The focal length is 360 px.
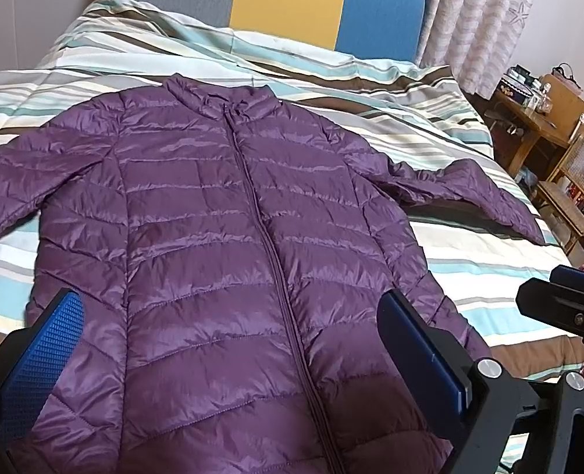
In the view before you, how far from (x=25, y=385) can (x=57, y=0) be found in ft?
5.150

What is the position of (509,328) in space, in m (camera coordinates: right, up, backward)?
(0.306, -0.134, -0.426)

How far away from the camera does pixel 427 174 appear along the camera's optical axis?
569 mm

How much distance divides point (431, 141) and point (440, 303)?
17.79 inches

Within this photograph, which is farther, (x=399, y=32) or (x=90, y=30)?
(x=399, y=32)

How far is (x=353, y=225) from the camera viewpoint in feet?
1.463

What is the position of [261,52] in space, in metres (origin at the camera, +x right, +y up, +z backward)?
(-0.079, 0.554, -0.988)

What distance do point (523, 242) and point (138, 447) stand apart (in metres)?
0.691

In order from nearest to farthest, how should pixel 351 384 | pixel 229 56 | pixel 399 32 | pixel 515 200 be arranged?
pixel 351 384 → pixel 515 200 → pixel 229 56 → pixel 399 32

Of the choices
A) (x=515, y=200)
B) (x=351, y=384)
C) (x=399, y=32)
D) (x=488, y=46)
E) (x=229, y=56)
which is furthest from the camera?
(x=488, y=46)

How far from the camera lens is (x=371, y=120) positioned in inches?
27.49

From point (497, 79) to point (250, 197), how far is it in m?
1.728

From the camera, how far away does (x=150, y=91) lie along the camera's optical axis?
474 mm

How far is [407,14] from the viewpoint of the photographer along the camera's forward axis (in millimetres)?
1143

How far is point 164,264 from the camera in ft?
1.001

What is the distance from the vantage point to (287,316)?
31.8 cm

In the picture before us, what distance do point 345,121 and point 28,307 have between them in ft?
1.996

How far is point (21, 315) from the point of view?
0.239 meters

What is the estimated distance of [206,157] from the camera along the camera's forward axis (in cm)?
45.1

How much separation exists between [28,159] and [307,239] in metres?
0.333

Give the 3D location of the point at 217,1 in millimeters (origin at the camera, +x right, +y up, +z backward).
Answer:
(-205, 719, -918)

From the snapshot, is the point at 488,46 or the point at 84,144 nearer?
the point at 84,144

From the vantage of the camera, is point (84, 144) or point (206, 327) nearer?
point (206, 327)
